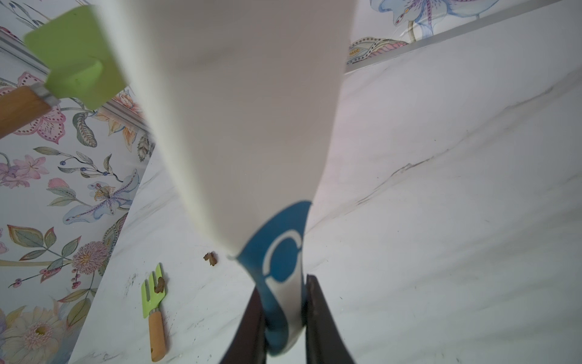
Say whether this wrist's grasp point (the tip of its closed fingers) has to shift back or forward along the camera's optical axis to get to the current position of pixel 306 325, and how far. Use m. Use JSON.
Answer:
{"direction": "back", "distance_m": 0.025}

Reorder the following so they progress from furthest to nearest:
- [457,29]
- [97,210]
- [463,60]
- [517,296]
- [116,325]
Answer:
1. [97,210]
2. [116,325]
3. [457,29]
4. [463,60]
5. [517,296]

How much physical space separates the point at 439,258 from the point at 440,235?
0.026m

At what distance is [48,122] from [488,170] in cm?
99.0

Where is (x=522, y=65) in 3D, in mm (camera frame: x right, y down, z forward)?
(328, -140, 279)

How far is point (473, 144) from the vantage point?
0.273m

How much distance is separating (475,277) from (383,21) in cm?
41.8

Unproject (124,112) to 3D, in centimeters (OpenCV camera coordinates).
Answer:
(-56.4, -20.1, 71.7)

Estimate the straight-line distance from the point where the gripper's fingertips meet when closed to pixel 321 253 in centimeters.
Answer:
23.9

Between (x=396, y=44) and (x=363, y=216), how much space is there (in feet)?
1.129

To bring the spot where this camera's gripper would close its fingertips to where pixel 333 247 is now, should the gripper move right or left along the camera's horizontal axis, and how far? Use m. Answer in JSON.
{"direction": "right", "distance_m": 0.075}

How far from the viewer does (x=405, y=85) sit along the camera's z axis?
35.5 centimetres

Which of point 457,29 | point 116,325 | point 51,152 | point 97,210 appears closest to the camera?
point 457,29

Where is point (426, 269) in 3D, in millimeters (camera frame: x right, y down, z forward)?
(174, 108, 248)

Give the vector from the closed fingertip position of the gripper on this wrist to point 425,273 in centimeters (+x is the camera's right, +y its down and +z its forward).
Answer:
(17.1, 6.1, 15.2)

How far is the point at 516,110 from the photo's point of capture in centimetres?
26.3

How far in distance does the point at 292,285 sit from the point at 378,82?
0.413 m

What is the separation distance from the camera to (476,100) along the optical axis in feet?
0.954

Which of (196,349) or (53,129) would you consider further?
(53,129)

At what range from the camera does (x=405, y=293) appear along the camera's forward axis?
0.249 m

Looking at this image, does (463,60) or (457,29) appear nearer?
(463,60)

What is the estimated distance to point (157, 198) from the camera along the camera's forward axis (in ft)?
2.056

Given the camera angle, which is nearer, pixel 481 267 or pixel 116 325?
pixel 481 267

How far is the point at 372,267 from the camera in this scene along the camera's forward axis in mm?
276

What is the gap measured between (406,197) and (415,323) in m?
0.143

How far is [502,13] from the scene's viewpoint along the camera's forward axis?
13.28 inches

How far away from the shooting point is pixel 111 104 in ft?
2.241
